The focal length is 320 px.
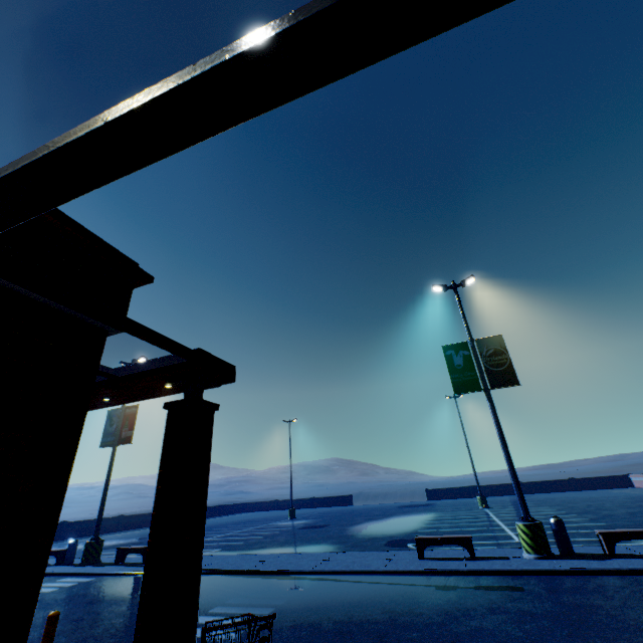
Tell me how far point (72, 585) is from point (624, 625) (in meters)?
15.7

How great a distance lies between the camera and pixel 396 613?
6.59 meters

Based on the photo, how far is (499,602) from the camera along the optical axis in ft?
22.1

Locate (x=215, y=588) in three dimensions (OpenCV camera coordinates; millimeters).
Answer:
(-3137, 7895, 9516)

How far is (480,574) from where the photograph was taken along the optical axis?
8695 millimetres

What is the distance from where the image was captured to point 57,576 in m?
13.2

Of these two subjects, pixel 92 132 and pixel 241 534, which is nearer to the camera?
pixel 92 132

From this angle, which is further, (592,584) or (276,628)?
(592,584)

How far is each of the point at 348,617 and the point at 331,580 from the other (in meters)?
3.19

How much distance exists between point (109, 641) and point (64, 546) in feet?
85.0

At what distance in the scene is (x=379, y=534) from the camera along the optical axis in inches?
682

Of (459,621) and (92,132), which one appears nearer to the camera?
(92,132)

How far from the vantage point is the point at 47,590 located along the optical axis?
10914 millimetres

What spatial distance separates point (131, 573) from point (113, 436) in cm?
744

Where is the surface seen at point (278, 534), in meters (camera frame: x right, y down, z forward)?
(-2.75, 13.77, 20.73)

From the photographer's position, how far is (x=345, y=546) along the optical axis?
14812mm

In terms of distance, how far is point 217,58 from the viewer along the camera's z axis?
1.42m

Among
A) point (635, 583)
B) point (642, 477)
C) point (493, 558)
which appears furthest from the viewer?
point (642, 477)

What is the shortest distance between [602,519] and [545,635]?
53.4 ft

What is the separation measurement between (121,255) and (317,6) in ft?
11.4

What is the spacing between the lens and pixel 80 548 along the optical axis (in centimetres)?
2225

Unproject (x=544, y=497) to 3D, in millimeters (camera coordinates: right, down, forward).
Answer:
(23578, 18681, 34062)

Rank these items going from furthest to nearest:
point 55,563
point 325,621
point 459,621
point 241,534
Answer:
point 241,534 → point 55,563 → point 325,621 → point 459,621
